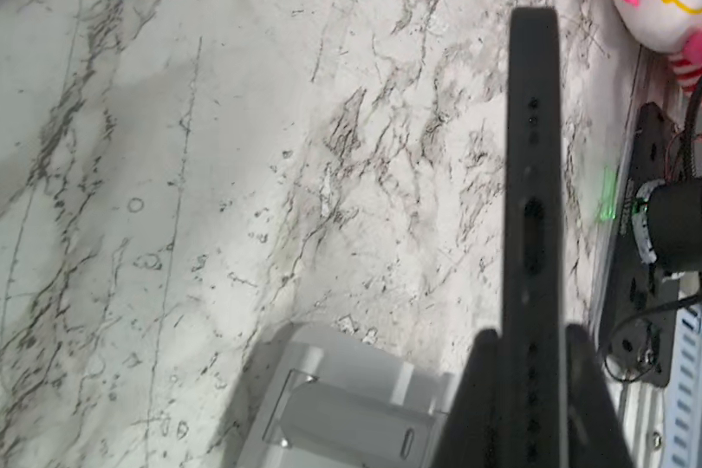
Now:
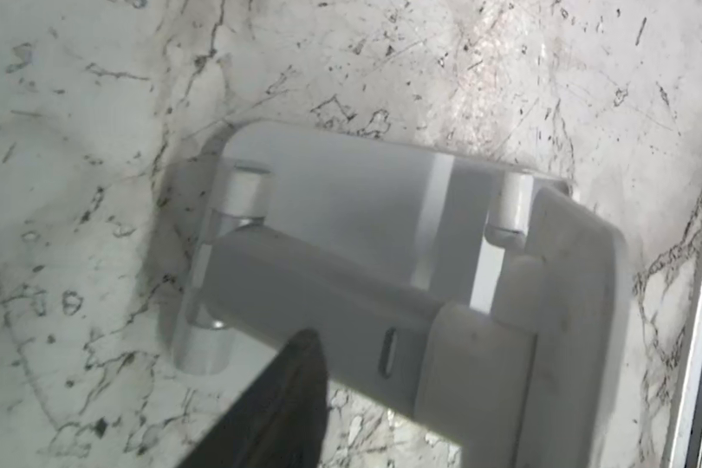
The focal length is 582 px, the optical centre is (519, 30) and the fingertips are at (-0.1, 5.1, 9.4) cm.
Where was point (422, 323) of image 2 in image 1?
[426, 426]
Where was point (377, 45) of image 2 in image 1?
[378, 284]
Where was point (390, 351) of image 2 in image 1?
[407, 443]
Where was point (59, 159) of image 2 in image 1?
[201, 329]
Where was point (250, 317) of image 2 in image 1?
[313, 433]
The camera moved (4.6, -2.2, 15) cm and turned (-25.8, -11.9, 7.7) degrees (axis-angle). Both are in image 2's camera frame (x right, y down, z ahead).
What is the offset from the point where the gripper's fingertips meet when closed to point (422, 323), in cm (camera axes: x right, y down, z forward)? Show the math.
In image 1: (426, 426)
Lens distortion: small, but non-square pixels can throw off triangulation
Estimated depth ≈ 10.9 cm
Right of the camera ≈ -1.8 cm
Down from the camera ≈ 5.1 cm
From the fingertips = (right, down, depth) − fingertips = (-1.8, 5.1, 10.9) − (-0.1, 5.1, 9.4) = (-1.7, 0.0, 1.5) cm
Between the fingers? maybe
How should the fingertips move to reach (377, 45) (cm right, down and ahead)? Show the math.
In image 1: (378, 284)
Lens distortion: small
With the camera's turn undone = (378, 284) rotated by (25.8, 11.9, -7.7) degrees = (524, 12)
Disparity in x = 524 − 377 = 147 px
Pixels from centre = 524 − 519 = 5 px
Depth = (focal length × move right − pixels from centre × move ahead) ÷ disparity = (582 × 4.6 − 5 × 15) ÷ 147 = (2677.2 − 75) ÷ 147 = 2602.2 ÷ 147 = 17.7 cm
Right of the camera = (x − centre x) × depth ÷ focal length = (377 − 519) × 17.7 ÷ 582 = -4.3 cm
Down from the camera = (y − centre y) × depth ÷ focal length = (45 − 30) × 17.7 ÷ 582 = 0.5 cm
From the fingertips = (right, down, depth) − fingertips = (-4.3, 0.5, 17.7) − (-0.1, 5.1, 9.4) = (-4.2, -4.6, 8.3) cm
Between the fingers? no
